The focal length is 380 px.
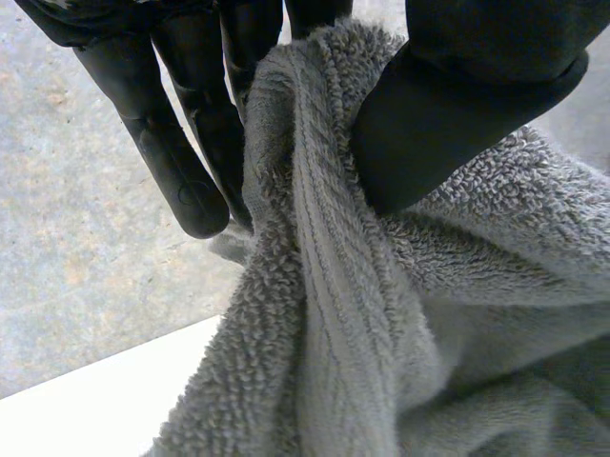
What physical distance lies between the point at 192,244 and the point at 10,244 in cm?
25.8

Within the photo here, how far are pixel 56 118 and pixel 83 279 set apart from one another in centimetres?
24.9

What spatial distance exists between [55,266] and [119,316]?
0.407 feet

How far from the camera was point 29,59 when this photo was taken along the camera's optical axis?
536 millimetres

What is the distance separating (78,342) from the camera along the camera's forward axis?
1.935 feet

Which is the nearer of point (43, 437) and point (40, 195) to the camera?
point (43, 437)

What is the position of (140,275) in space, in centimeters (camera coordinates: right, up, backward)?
(-27.5, -7.3, -62.0)

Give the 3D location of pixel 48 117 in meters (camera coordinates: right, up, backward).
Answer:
(-0.383, 0.170, -0.551)

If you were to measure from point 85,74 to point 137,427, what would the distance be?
0.508 m

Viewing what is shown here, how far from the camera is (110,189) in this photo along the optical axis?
23.33 inches

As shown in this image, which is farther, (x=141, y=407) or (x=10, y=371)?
(x=10, y=371)

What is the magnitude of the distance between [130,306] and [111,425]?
0.682 feet

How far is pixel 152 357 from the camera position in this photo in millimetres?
582

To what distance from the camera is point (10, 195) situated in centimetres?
54.1

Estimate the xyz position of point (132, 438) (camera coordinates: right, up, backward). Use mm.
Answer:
(-197, -236, -422)

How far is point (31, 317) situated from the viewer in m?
0.563

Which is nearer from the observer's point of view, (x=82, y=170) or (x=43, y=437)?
(x=43, y=437)

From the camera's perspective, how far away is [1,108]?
52.8cm

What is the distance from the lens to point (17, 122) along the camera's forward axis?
21.14 inches

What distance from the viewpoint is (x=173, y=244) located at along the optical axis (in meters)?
0.638

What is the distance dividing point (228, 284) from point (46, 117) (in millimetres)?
384
